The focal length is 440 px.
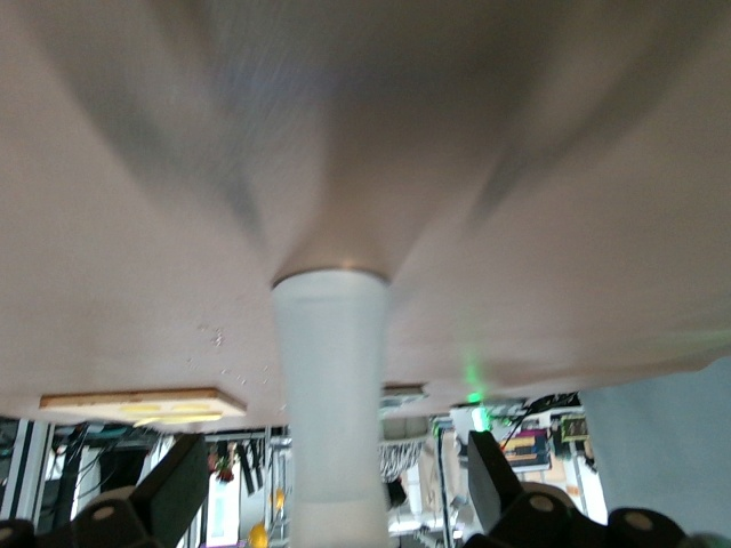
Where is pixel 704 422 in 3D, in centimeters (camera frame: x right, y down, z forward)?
(109.8, 48.1, 143.0)

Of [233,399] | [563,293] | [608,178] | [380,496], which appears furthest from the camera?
[233,399]

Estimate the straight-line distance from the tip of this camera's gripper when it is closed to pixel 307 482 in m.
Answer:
0.056

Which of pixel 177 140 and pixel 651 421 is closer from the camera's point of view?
pixel 177 140

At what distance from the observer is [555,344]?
0.496 meters

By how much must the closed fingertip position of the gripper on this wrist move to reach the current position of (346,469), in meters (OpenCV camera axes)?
(0.001, 0.029, 0.037)

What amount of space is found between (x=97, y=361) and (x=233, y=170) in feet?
1.231

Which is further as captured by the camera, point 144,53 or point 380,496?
point 380,496

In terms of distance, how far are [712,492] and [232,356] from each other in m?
1.671

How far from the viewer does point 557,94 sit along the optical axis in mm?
122

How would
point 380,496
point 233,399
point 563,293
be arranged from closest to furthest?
point 380,496 → point 563,293 → point 233,399

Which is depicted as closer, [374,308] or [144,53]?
[144,53]

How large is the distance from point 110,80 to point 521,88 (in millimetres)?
106

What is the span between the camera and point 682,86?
0.401ft

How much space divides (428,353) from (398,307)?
206 millimetres

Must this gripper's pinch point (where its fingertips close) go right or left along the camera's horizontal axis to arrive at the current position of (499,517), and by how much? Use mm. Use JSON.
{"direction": "right", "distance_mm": 44}

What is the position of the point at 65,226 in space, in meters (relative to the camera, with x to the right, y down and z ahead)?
(-0.120, -0.020, 0.174)

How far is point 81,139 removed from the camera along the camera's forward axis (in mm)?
127

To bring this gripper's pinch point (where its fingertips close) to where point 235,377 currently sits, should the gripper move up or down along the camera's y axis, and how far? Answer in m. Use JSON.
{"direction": "down", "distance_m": 0.072}

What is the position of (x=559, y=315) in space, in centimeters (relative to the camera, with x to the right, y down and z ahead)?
(16.1, 3.4, 37.1)

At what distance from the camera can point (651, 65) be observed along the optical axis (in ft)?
0.375

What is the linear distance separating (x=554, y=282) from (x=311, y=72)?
0.226 metres

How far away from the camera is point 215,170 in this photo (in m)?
0.146

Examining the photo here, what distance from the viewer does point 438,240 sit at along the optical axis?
210 millimetres

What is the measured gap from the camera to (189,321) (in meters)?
0.313

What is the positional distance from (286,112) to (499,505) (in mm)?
120

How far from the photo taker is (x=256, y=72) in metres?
0.108
